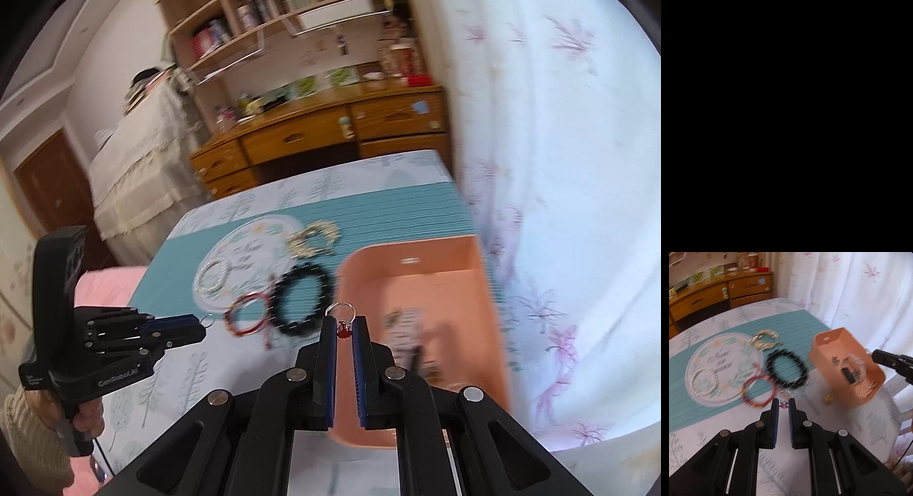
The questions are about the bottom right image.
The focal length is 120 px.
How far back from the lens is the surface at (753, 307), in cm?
37.1 centimetres from the camera.
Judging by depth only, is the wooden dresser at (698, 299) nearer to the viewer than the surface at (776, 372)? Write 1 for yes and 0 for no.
0
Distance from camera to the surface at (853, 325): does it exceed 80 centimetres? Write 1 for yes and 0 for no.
0
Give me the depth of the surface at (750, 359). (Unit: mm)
242 millimetres, roughly.
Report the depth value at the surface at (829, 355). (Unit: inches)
Roughly 10.8 inches.
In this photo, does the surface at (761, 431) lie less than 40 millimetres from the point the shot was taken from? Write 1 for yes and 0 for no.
0
